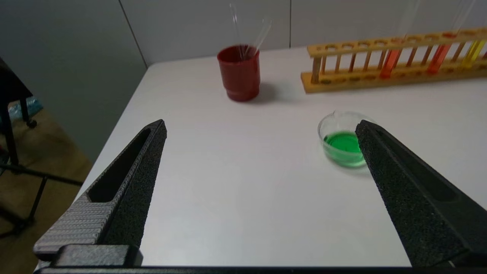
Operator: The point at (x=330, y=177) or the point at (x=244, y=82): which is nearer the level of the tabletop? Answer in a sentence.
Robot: It's the point at (x=330, y=177).
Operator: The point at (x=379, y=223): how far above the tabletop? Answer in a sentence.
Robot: Its height is 0.000 m.
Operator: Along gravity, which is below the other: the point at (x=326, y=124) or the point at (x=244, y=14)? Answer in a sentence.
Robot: The point at (x=326, y=124) is lower.
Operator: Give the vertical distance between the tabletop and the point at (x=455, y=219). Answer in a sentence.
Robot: Its height is 0.232 m.
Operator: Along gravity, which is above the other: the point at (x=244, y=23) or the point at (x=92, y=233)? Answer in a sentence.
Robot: It's the point at (x=92, y=233).
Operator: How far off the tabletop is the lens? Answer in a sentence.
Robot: It's 0.303 m up.
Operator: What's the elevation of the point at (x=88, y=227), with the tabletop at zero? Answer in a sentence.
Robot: It's 0.243 m up.
